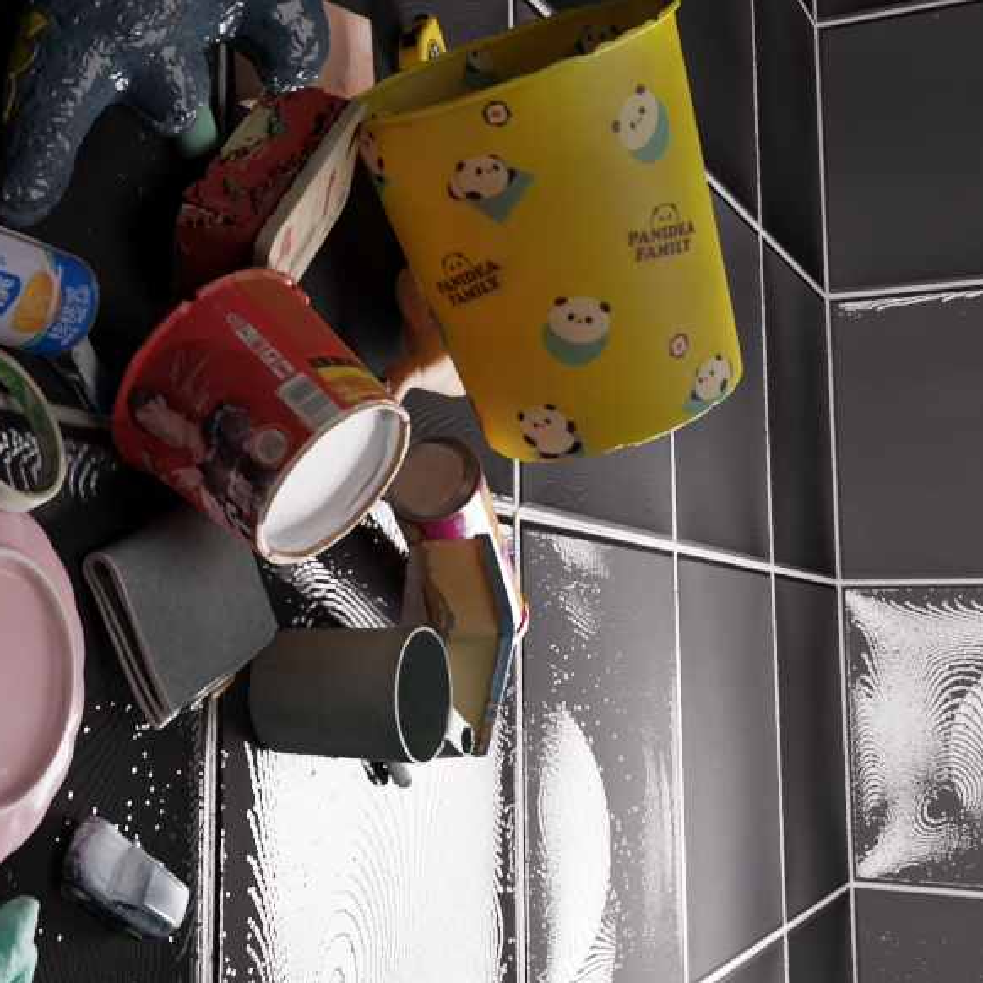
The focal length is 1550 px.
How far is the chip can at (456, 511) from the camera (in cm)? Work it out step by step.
Edges: (449, 436), (518, 636)
Physical size across the view ≈ 15.2 cm
Apparent size = √((518 - 449)² + (636 - 436)²) = 212 px
Distance = focal length · physical size / apparent size = 1550 · 15.2 / 212 = 111.1 cm
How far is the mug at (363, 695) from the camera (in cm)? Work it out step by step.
Edges: (247, 695), (451, 695)
Physical size across the view ≈ 12.8 cm
Apparent size = 451 - 247 = 204 px
Distance = focal length · physical size / apparent size = 1550 · 12.8 / 204 = 97.3 cm
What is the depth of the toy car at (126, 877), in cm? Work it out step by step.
Edges: (67, 846), (186, 916)
Physical size across the view ≈ 7.2 cm
Apparent size = √((186 - 67)² + (916 - 846)²) = 138 px
Distance = focal length · physical size / apparent size = 1550 · 7.2 / 138 = 80.9 cm
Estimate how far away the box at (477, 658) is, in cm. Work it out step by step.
Edges: (435, 540), (485, 755)
Physical size across the view ≈ 14.9 cm
Apparent size = √((485 - 435)² + (755 - 540)²) = 221 px
Distance = focal length · physical size / apparent size = 1550 · 14.9 / 221 = 104.5 cm
